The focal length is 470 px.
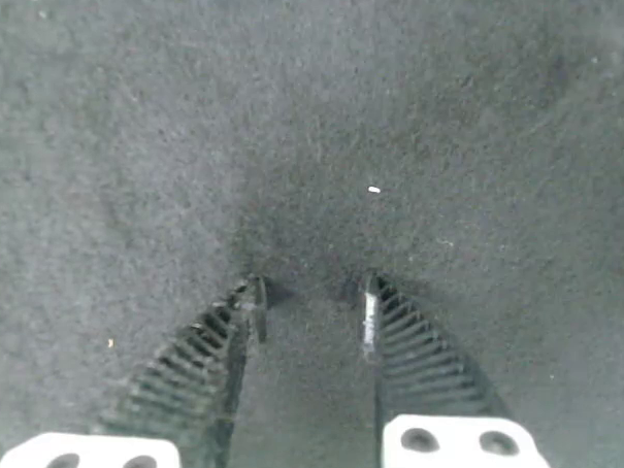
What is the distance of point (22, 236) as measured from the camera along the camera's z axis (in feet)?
0.355

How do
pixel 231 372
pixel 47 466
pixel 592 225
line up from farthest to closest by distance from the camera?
1. pixel 592 225
2. pixel 231 372
3. pixel 47 466

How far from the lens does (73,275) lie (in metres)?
0.113

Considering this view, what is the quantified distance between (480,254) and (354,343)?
0.041 meters

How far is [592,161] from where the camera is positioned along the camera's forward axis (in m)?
0.115

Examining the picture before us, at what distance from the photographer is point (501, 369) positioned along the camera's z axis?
0.136 meters

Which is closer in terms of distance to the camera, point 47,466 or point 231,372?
point 47,466

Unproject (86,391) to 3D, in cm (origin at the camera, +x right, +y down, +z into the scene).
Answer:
(-6.1, 4.2, 12.5)

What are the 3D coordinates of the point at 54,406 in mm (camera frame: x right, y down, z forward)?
(-70, 47, 126)

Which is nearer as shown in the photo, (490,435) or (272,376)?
(490,435)

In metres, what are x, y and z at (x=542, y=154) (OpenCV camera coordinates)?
(0.055, -0.019, 0.113)

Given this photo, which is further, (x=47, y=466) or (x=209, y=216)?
(x=209, y=216)

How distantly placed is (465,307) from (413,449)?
0.058 m

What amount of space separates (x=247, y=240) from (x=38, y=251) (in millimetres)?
49

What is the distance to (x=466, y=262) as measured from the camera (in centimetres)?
12.2

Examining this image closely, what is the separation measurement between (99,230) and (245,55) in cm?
5.3

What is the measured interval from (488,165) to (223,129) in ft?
0.206

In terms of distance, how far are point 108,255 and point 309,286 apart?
50mm

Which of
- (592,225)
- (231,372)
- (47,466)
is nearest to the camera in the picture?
(47,466)

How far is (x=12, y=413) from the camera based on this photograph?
0.126m

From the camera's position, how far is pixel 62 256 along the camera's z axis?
0.363ft

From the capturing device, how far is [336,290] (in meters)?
0.121

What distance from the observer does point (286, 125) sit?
0.105 meters
